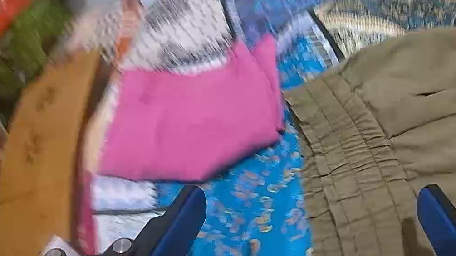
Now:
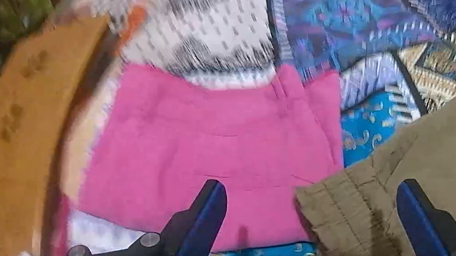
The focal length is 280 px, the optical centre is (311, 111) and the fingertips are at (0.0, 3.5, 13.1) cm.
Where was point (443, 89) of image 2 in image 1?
[344, 23]
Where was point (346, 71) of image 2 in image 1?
[279, 32]
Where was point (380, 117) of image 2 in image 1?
[301, 55]
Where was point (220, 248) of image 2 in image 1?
[204, 175]
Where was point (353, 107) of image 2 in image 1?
[284, 54]
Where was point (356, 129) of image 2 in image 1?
[288, 67]
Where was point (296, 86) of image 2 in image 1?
[243, 51]
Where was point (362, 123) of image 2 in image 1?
[291, 61]
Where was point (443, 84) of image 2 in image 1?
[344, 20]
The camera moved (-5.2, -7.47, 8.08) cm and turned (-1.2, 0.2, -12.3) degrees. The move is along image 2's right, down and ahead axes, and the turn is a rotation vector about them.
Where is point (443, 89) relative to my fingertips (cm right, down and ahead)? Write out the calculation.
Match in image 1: (344, 23)
Lens distortion: too large to triangulate
Depth ~ 20.9 cm
Right of the camera ~ 10.7 cm
Down from the camera ~ -1.8 cm
Offset = (right, down, depth) - fingertips = (10.7, -1.8, 20.9) - (0.0, 3.5, 13.1) = (10.7, -5.3, 7.8) cm
Between the fingers? no
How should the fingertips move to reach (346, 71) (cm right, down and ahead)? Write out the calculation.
Match in image 1: (279, 32)
Lens distortion: small
With the camera's turn undone = (279, 32) rotated by (1.2, -0.2, 12.3) degrees = (296, 20)
Shift in y = 20 - 71 = -51 px
Pixels from centre = 20 - 111 = -91 px
Depth = (focal length * move down - pixels from centre * move ahead) / shift = (280 * (-7.47) - (-91) * 8.08) / (-51) = (-2091.6 - (-735.28)) / (-51) = -1356.32 / (-51) = 26.6 cm
Right of the camera = (x - centre x) * depth / focal length = (346 - 311) * 26.6 / 280 = 3.3 cm
Down from the camera = (y - centre y) * depth / focal length = (71 - 111) * 26.6 / 280 = -3.8 cm
Offset = (right, down, depth) - fingertips = (3.3, -3.8, 26.6) - (0.0, 3.5, 13.1) = (3.3, -7.3, 13.5) cm
Between the fingers? no
